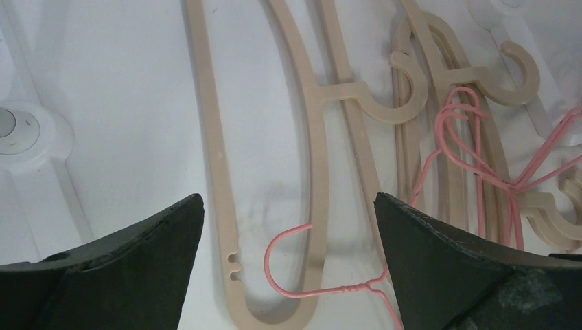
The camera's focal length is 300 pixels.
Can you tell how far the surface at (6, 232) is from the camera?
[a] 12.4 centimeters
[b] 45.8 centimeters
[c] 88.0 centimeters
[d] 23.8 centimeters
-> [d] 23.8 centimeters
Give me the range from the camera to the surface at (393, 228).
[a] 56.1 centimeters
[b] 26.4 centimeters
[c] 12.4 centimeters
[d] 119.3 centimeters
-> [c] 12.4 centimeters
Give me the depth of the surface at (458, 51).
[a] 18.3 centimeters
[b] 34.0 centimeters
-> [b] 34.0 centimeters
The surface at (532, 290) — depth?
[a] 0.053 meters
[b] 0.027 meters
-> [a] 0.053 meters
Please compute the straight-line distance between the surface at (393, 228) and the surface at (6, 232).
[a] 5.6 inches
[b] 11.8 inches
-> [b] 11.8 inches
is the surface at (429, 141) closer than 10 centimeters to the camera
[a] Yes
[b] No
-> [b] No
